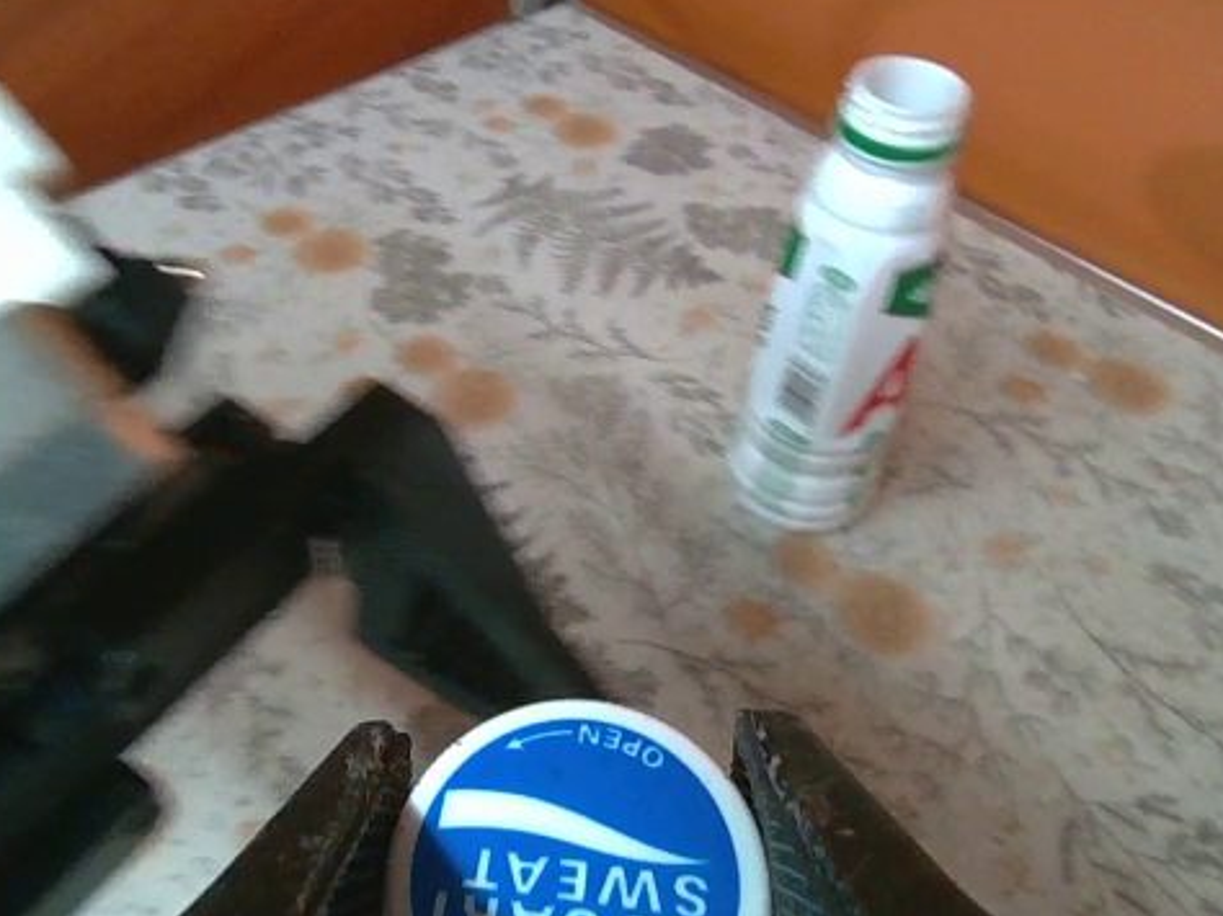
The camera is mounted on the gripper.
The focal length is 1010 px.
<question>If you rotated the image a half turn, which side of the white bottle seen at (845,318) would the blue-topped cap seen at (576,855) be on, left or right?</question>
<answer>Right</answer>
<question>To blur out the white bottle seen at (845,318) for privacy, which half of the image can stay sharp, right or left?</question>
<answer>Left</answer>
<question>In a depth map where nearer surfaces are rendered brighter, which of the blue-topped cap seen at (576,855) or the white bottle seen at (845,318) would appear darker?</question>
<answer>The white bottle</answer>
